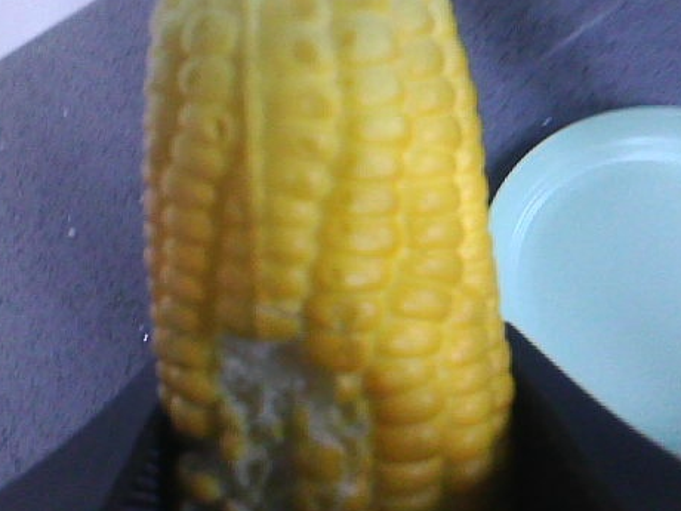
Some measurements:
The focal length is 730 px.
Comparing how far the spot at pixel (144, 249) and the spot at pixel (187, 98) are from the camera, the nearer is the spot at pixel (187, 98).
The spot at pixel (650, 218) appears at a camera distance of 417mm.
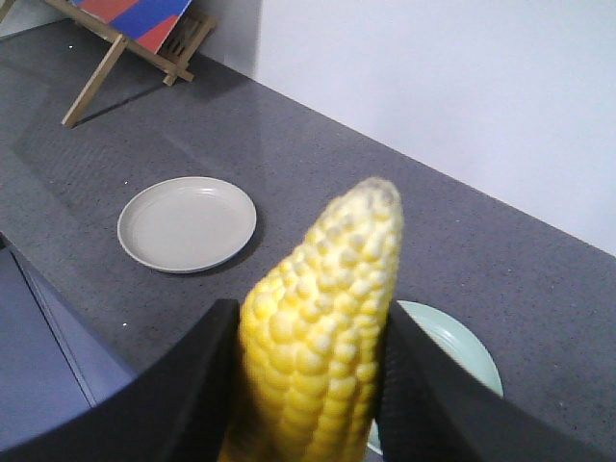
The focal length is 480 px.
Comparing how far the spot at pixel (172, 223) and the spot at pixel (293, 345) are from the camera, the nearer is the spot at pixel (293, 345).
The spot at pixel (568, 297) appears at a camera distance of 684mm.
